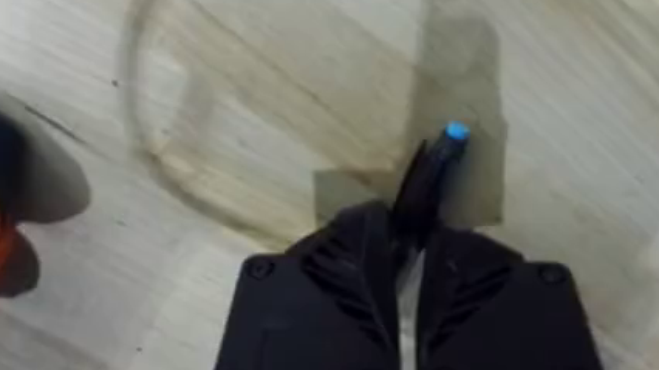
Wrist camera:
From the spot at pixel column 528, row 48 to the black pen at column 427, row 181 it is 6 centimeters.
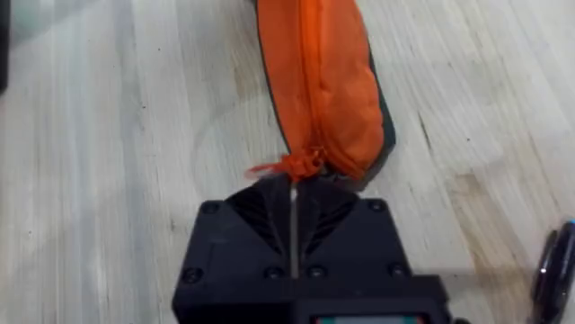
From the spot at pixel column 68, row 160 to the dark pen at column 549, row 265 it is 39 centimeters.
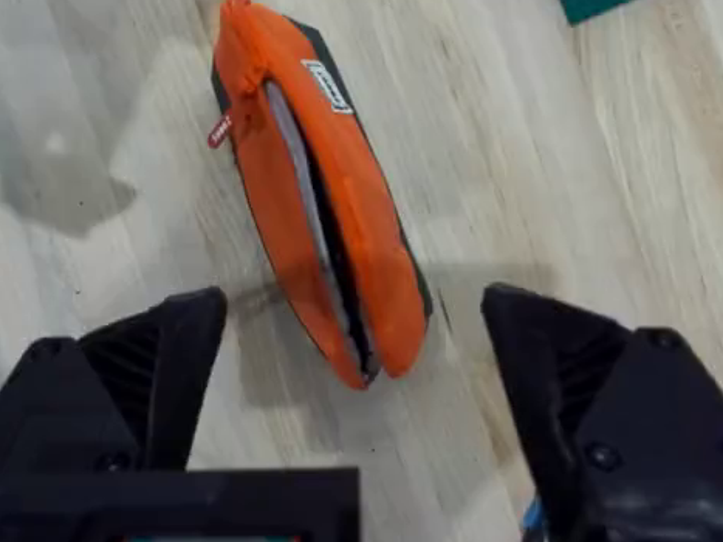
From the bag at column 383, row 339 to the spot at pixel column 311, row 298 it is 5 centimeters.
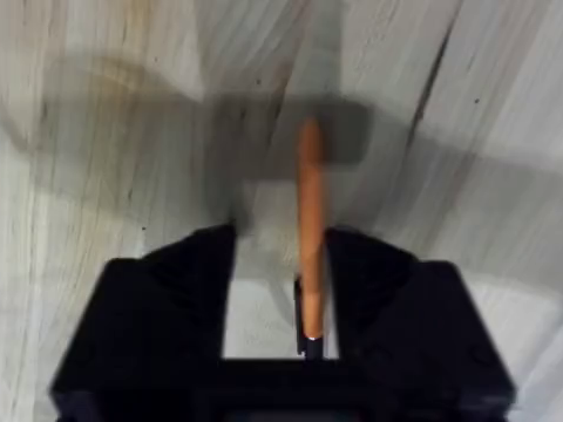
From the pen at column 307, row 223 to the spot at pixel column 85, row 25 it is 12 centimeters.
